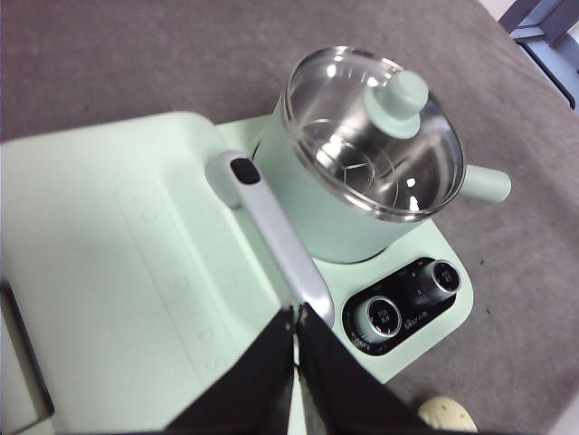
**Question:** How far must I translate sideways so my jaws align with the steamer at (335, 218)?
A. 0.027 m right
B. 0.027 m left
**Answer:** A.

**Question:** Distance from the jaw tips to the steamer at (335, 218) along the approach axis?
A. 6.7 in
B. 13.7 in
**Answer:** A.

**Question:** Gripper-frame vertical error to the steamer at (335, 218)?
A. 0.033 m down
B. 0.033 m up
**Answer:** A.

